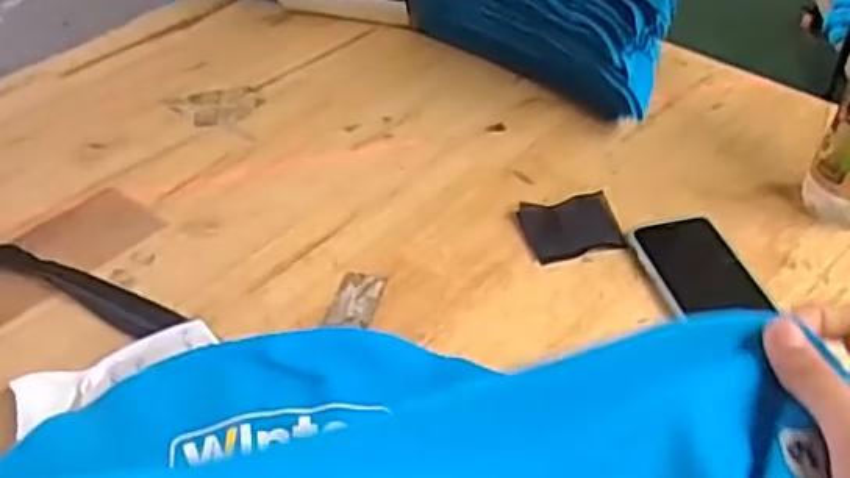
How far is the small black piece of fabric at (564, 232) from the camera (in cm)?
71.9
